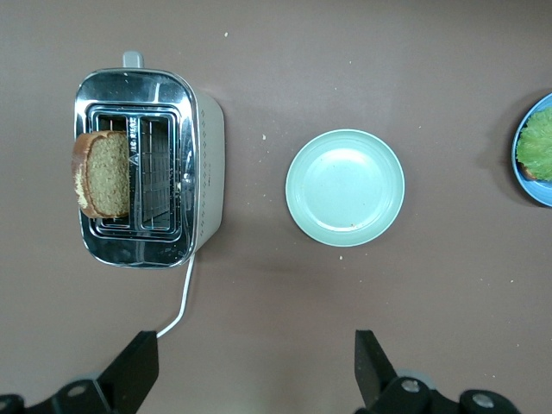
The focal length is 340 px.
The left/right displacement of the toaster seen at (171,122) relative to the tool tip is 11.7 centimeters left.
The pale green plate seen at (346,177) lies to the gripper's right.
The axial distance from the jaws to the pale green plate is 41.8 centimeters.
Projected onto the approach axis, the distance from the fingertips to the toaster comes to 24.4 centimeters.
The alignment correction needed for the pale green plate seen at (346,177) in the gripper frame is 12.5 centimeters right and 8.3 centimeters up.
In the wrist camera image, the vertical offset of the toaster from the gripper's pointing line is 14.5 centimeters up.
